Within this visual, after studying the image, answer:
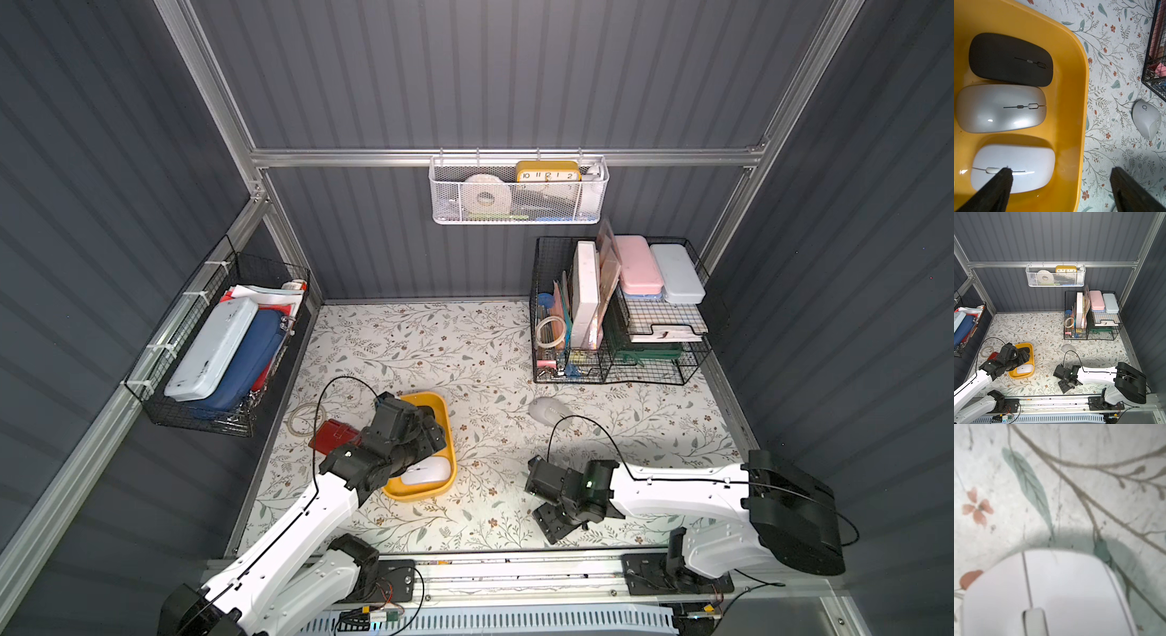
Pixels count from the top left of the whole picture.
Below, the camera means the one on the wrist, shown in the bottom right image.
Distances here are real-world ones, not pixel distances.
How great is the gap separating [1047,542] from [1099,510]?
0.021m

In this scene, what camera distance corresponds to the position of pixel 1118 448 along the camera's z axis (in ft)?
0.244

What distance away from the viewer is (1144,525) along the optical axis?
0.077 meters

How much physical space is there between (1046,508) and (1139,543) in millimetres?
34

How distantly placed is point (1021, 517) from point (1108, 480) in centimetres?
3.2

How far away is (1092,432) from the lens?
0.074 metres

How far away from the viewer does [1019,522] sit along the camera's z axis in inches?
3.23

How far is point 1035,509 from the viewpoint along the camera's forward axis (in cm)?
8.1

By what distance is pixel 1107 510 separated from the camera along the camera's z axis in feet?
0.256

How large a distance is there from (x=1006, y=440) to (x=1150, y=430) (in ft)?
0.148

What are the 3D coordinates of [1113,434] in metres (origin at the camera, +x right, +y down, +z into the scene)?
(0.017, -0.027, 0.074)

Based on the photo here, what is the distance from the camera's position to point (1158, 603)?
81 millimetres

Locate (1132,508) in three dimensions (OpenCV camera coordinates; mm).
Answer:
(24, -7, 77)

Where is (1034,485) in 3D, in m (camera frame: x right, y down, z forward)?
(-0.008, -0.013, 0.079)

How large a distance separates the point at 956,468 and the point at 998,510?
0.018 meters

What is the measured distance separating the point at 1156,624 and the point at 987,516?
7.2cm

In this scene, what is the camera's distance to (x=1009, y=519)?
8.2cm

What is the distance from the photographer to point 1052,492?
7.9 centimetres
